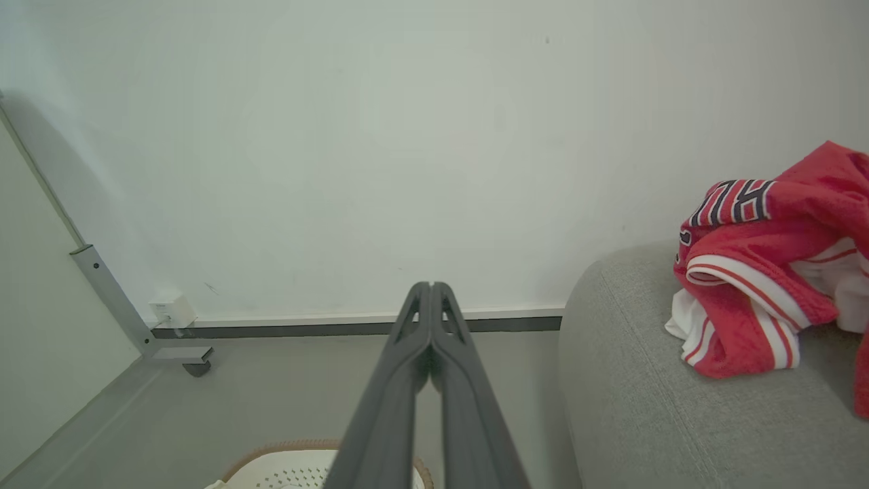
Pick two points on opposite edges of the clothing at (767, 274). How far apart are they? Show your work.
Physical size ≈ 13.5 cm
Edges: (767, 180), (767, 370)
Apparent size = 370 − 180 = 190 px
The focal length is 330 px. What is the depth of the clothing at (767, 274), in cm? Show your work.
Distance = focal length × physical size ÷ apparent size = 330 × 13.5 ÷ 190 = 23.4 cm
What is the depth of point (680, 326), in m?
0.278
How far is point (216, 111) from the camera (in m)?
0.657
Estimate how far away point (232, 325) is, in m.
0.950
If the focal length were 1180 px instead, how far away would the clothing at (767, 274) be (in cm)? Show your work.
Distance = focal length × physical size ÷ apparent size = 1180 × 13.5 ÷ 190 = 83.8 cm
